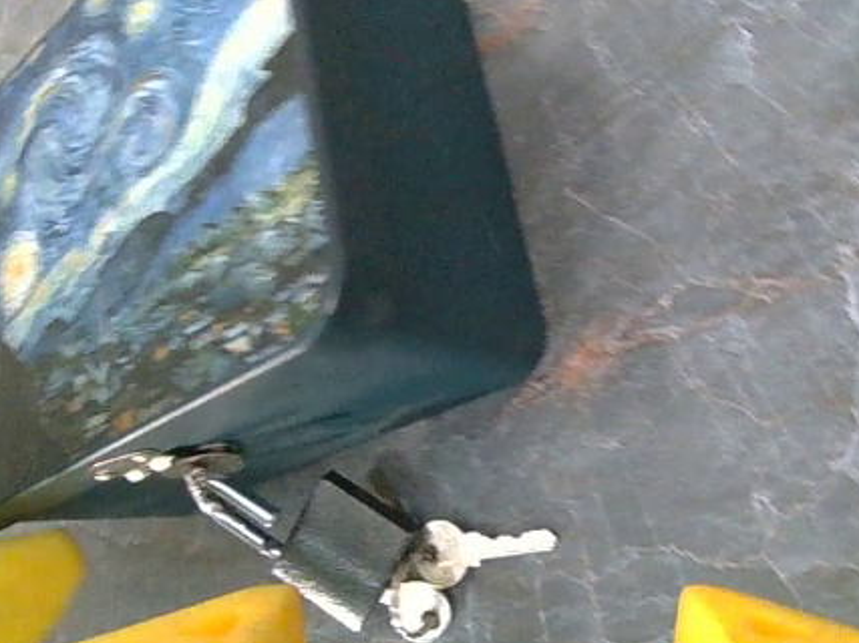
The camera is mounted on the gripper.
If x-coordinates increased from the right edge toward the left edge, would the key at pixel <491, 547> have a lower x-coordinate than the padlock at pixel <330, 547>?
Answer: yes
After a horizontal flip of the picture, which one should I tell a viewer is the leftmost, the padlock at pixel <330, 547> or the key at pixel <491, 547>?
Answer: the key
